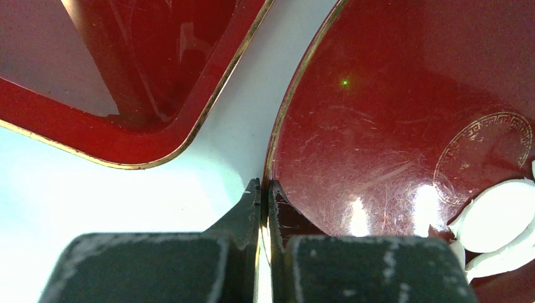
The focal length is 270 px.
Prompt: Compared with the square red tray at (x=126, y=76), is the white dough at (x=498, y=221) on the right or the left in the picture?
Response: right

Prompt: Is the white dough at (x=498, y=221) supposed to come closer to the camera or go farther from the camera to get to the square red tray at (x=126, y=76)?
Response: closer

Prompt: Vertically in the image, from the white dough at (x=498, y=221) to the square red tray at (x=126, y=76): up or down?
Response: up

